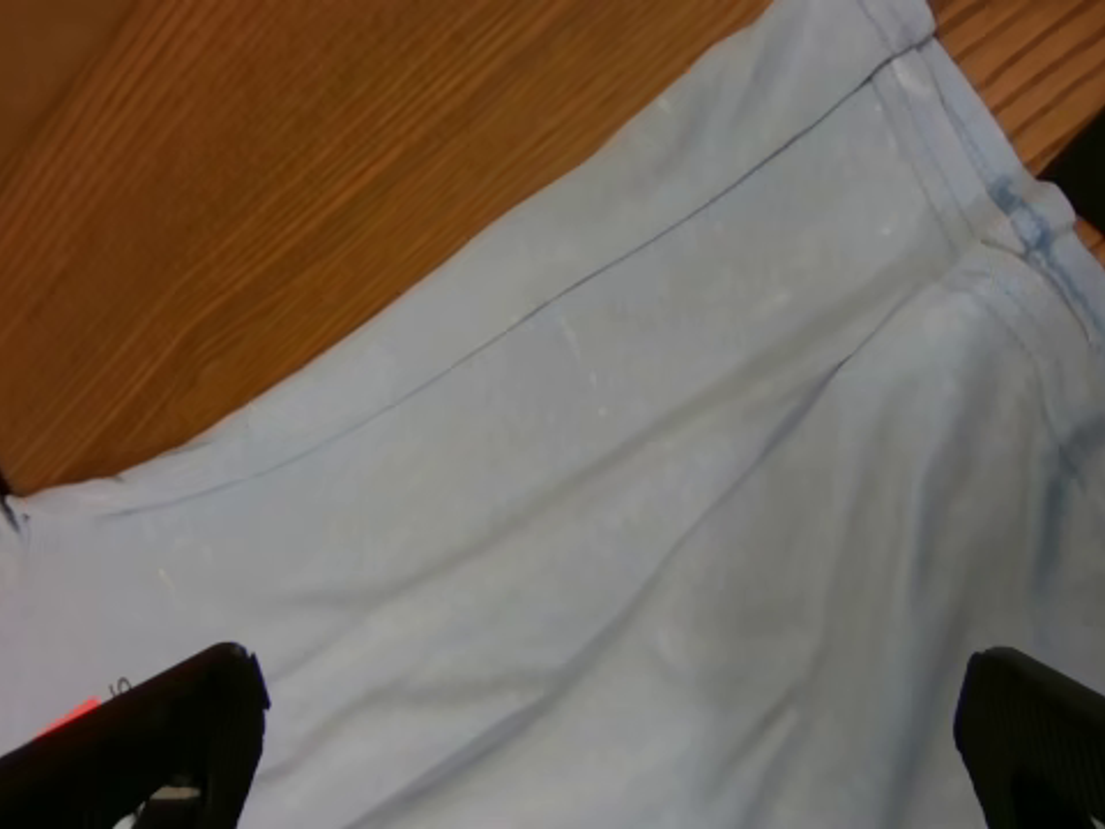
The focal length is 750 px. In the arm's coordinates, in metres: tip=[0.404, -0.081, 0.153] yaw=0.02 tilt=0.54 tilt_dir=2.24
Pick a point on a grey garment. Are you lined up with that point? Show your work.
Grey garment: at (767, 440)
Spot straight below the gripper: (778, 517)
Offset right in the picture ≈ -0.003 m
Offset up in the picture ≈ 0.025 m
Picture right, in the arm's axes = (cos(yaw), sin(yaw)) = (cos(0.02), sin(0.02)) = (1.000, 0.020)
Picture up, in the arm's axes = (-sin(yaw), cos(yaw)) = (-0.020, 1.000)
Move = offset right × picture right + offset up × picture up = -0.003 × (1.000, 0.020) + 0.025 × (-0.020, 1.000) = (-0.004, 0.025) m
New position = tip + move = (0.404, -0.081) + (-0.004, 0.025) = (0.400, -0.056) m
Distance to move = √((-0.004)² + 0.025²) = 0.025 m
Lined up (within 0.02 m)? 0.025 ≥ 0.02, so no
